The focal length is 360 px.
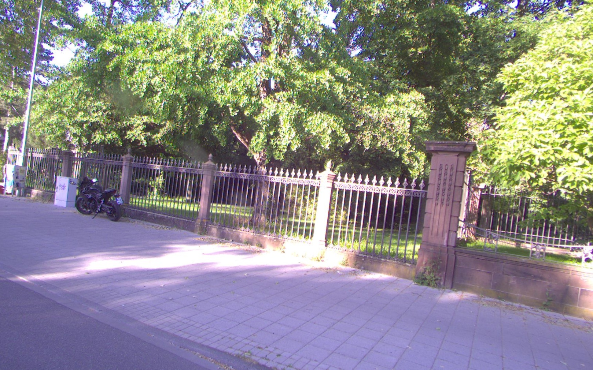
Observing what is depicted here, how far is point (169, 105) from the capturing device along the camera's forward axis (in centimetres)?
1028

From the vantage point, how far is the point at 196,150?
93.8 feet

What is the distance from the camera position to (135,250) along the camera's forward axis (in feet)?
24.3

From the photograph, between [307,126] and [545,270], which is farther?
[307,126]

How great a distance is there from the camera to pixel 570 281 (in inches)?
242

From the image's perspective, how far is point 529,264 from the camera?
21.0 feet

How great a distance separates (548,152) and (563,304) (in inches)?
106

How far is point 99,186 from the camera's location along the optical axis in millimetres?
10851

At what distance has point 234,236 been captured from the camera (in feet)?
31.3

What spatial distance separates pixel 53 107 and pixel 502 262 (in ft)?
57.8

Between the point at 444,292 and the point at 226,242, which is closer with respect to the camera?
the point at 444,292

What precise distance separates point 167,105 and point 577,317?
1029 cm

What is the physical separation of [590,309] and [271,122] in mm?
7670

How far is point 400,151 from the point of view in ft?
37.0

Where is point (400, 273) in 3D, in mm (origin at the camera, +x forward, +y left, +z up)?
(7449, -2125, -1757)

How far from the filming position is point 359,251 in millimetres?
7939

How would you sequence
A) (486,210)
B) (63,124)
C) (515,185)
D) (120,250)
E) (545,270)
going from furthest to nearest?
1. (486,210)
2. (63,124)
3. (120,250)
4. (545,270)
5. (515,185)

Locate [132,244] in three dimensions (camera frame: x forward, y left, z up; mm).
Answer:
(7962, 3714, -1297)

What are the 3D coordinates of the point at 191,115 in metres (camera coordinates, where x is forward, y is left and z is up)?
(13.21, 3.87, 2.46)

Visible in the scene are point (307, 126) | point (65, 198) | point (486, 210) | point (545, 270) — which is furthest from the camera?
point (486, 210)

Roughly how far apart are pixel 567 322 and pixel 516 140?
112 inches

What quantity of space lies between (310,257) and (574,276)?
4.82m

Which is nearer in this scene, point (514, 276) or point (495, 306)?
point (495, 306)
